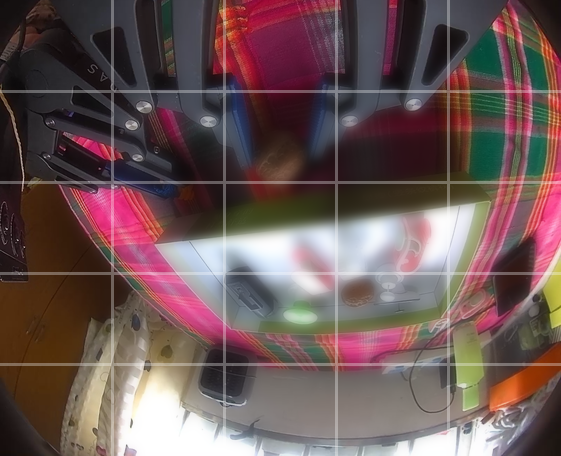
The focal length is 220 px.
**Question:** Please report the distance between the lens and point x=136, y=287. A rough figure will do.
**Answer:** ~321 millimeters

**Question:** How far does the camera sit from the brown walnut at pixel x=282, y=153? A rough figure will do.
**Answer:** ~105 millimeters

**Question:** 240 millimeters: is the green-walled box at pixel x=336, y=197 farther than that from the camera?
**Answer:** Nope

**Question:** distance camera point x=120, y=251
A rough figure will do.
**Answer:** ~252 millimeters

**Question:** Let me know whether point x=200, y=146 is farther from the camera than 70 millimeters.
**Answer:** Yep

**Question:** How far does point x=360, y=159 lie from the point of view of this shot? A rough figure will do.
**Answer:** ~122 millimeters

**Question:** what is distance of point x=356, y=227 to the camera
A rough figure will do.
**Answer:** ~150 millimeters

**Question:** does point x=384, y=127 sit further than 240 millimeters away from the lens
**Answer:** Nope

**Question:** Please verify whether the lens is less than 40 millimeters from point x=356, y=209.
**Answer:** Nope

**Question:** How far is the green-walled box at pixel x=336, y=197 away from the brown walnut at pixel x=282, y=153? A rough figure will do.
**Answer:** ~43 millimeters

